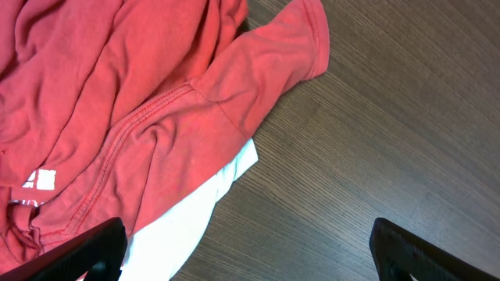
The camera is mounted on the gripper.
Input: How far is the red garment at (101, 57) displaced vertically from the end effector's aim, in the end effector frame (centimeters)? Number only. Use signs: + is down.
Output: -4.8
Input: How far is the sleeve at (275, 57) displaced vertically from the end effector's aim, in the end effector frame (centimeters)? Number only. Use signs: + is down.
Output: -4.3
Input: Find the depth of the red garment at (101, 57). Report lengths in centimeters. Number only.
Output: 17.1
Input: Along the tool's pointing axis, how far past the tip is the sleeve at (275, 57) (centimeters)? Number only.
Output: 14.4
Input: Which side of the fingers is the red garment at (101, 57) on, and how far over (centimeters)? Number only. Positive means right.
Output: -10.0
